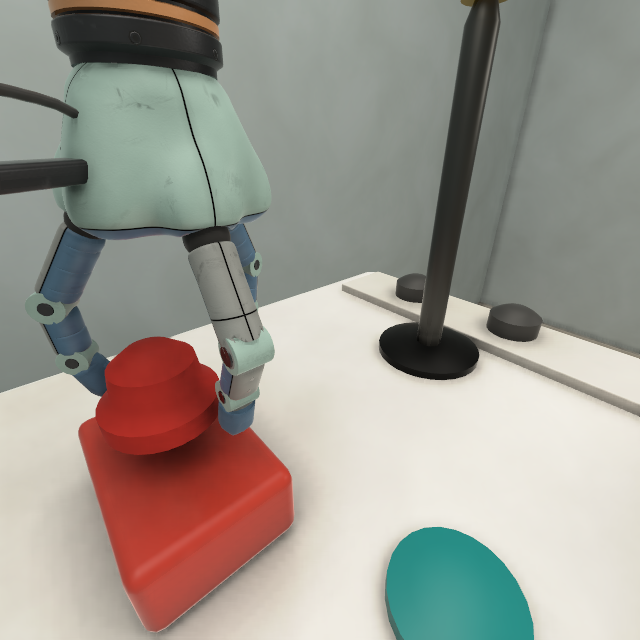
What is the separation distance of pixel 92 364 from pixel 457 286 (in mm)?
2058

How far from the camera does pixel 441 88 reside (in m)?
1.31

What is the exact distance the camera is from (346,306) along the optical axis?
500 mm

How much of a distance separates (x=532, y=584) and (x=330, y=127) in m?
1.14

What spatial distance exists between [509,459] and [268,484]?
188mm

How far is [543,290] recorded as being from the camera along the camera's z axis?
1989 millimetres

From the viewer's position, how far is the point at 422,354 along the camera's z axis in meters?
0.36

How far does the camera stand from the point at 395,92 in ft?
3.83

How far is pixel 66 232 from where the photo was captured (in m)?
0.15

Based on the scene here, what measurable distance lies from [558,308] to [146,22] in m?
2.34

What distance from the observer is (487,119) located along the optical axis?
1.59 m

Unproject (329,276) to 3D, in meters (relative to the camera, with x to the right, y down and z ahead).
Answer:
(0.036, -0.163, 1.275)

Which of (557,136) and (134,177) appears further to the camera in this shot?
(557,136)

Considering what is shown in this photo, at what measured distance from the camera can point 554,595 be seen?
7.15 inches

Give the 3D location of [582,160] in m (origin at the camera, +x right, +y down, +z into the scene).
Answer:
(1.296, -0.788, 1.679)

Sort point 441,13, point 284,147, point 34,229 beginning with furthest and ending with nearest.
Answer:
point 441,13 → point 284,147 → point 34,229

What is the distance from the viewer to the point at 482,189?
1.80 m

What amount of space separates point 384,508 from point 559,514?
0.11 m

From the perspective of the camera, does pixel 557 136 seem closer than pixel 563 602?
No

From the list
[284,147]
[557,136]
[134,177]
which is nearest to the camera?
[134,177]

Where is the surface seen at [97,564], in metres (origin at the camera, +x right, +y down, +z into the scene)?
(-0.128, 0.141, 0.196)

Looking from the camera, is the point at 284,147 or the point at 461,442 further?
the point at 284,147

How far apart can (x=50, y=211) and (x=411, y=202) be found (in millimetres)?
1231
